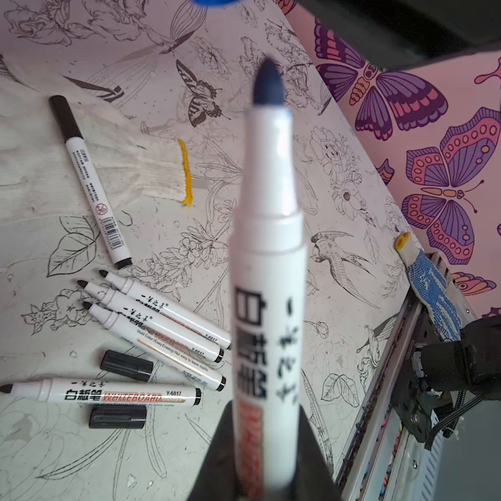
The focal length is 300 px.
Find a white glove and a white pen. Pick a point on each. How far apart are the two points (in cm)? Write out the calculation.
White glove: at (3, 121), depth ≈ 21.9 cm
White pen: at (269, 252), depth ≈ 4.7 cm
Difference across the image ≈ 21.5 cm
Depth difference = 21.9 − 4.7 = 17.2 cm
Distance = √(difference across the image² + depth difference²) = √(21.5² + 17.2²) = 27.5 cm
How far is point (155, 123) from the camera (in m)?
0.31
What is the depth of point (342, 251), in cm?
45.2
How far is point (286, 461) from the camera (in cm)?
6.1
